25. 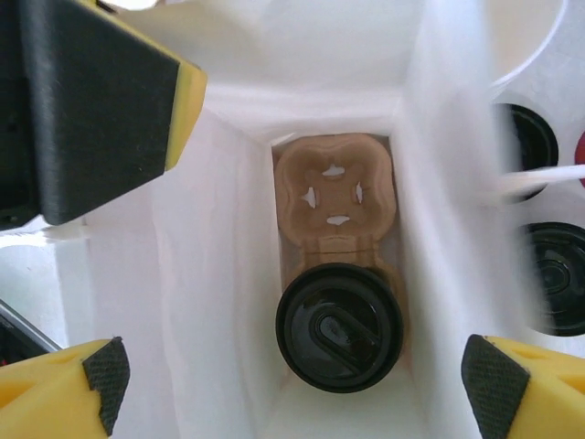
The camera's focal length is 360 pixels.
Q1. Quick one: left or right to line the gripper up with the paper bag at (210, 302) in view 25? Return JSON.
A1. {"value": "left"}

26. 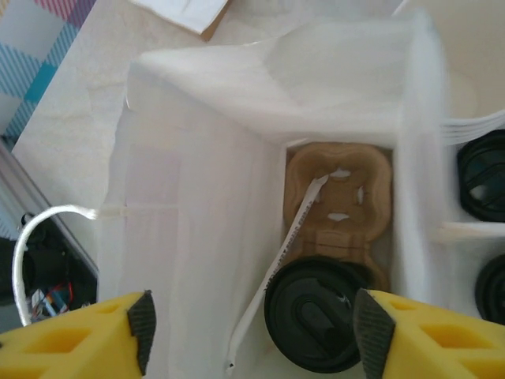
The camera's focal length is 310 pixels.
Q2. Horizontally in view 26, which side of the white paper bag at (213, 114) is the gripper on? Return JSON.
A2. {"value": "right"}

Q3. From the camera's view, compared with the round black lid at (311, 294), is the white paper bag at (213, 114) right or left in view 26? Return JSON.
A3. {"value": "left"}

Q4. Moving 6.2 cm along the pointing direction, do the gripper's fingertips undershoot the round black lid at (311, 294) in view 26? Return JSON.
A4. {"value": true}

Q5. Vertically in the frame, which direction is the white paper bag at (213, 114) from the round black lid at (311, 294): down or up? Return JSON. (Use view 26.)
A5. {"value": "up"}

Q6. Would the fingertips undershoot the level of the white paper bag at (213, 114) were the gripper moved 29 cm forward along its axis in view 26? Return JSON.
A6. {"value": false}

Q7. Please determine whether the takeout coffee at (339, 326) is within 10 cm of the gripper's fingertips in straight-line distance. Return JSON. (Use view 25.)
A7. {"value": false}

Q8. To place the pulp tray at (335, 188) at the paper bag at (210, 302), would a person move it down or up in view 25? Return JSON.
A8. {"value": "down"}

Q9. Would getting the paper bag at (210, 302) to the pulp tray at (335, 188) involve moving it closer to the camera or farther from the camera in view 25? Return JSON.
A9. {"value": "farther"}

